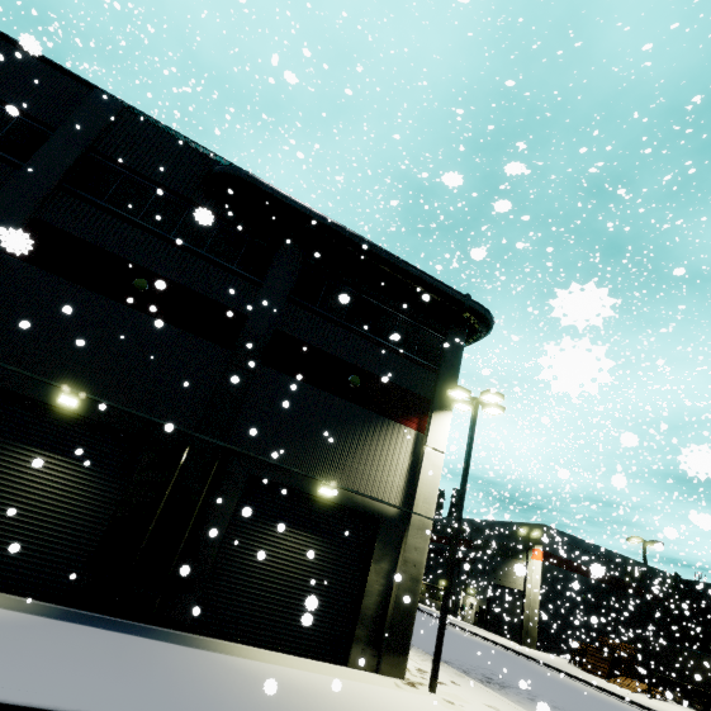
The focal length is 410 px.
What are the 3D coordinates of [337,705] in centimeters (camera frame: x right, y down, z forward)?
(-39, 779, 904)

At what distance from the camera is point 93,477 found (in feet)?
37.8

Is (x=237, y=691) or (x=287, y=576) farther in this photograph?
(x=287, y=576)

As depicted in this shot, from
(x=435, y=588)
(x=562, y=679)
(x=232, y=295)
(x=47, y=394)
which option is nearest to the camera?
(x=47, y=394)

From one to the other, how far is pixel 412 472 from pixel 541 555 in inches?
1304

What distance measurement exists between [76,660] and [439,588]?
5226cm

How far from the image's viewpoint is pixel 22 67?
13777mm

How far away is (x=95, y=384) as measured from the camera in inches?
469

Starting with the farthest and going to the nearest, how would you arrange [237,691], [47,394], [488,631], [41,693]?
[488,631] → [47,394] → [237,691] → [41,693]

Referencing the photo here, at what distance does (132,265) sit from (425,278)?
35.4ft

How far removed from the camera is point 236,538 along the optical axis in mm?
12552

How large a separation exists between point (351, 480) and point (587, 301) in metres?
14.2

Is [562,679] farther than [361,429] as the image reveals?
Yes

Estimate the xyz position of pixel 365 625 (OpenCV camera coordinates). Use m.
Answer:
(0.33, 8.68, 13.05)

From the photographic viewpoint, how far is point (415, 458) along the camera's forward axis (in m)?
15.6

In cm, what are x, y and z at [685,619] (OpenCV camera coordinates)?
(3711, 2970, 4539)

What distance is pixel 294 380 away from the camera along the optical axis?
1451 cm

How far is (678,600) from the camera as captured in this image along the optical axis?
4620 cm

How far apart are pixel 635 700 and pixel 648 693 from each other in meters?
4.11

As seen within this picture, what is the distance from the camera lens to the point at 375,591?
13.5 metres

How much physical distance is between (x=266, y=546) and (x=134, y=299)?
8.92 meters

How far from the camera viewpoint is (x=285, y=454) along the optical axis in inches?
536

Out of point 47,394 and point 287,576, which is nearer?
point 47,394
